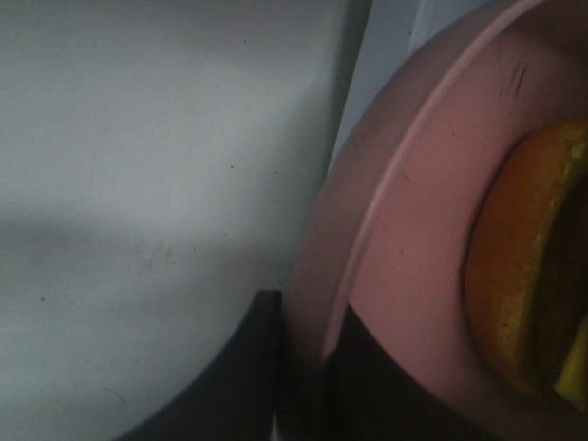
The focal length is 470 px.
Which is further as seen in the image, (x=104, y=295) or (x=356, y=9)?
(x=356, y=9)

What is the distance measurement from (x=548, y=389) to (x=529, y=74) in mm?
94

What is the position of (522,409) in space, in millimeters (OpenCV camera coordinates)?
(81, 67, 172)

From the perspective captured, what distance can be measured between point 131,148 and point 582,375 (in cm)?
16.0

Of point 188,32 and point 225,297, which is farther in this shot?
point 225,297

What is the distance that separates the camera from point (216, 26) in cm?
18.3

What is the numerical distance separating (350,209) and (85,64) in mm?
119

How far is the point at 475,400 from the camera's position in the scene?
16.7cm

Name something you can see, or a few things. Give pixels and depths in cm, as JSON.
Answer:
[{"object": "plate", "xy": [410, 277], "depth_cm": 14.8}]

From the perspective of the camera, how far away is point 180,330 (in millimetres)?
195

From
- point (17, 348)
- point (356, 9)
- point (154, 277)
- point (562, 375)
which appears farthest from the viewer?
point (356, 9)

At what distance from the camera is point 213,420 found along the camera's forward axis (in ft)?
0.22

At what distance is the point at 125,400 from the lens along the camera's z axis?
0.612ft

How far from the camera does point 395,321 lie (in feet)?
0.48

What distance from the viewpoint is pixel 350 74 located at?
0.22m

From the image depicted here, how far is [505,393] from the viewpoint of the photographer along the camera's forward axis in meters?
0.17

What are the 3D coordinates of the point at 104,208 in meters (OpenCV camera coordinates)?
(-0.068, -0.004, 0.170)

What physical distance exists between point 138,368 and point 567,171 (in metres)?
0.16
